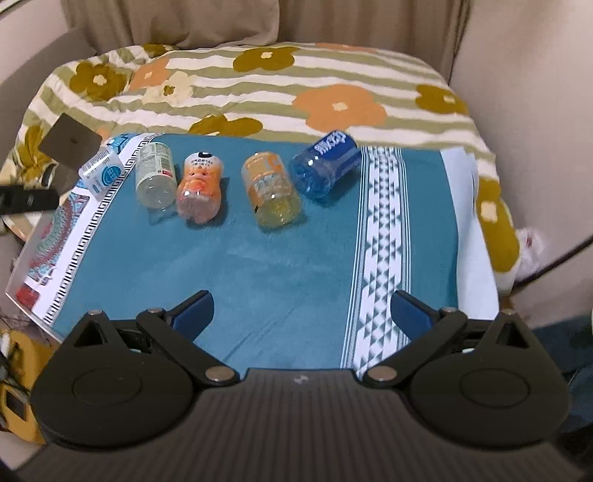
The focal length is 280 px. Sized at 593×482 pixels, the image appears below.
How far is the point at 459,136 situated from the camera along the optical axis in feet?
2.14

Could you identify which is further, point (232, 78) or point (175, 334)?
point (232, 78)

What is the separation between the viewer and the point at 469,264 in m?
0.26

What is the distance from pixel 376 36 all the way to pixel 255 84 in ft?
2.44

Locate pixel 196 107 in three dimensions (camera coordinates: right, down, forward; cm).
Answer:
(-35.3, -41.8, 82.7)

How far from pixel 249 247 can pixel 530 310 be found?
0.83 metres

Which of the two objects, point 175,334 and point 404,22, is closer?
point 175,334

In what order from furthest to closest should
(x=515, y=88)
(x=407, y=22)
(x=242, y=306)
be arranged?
1. (x=407, y=22)
2. (x=515, y=88)
3. (x=242, y=306)

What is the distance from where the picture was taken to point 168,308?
28.8cm

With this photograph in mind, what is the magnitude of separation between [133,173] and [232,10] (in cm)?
112.5

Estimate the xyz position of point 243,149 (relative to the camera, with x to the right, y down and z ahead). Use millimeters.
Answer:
(-92, -132, 430)

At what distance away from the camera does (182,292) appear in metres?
0.30

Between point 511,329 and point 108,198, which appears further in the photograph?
point 108,198

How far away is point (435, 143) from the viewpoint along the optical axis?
2.129 ft

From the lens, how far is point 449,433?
0.115ft

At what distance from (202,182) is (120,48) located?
1.59 meters

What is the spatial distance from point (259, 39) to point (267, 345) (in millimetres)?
1291

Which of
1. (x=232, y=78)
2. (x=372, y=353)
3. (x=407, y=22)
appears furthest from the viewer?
(x=407, y=22)

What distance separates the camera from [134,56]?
107.4cm

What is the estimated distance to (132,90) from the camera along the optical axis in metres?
0.95

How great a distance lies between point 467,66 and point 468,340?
131.8 cm

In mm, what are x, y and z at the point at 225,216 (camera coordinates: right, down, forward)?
(-99, -19, 356)

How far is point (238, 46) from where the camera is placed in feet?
3.54
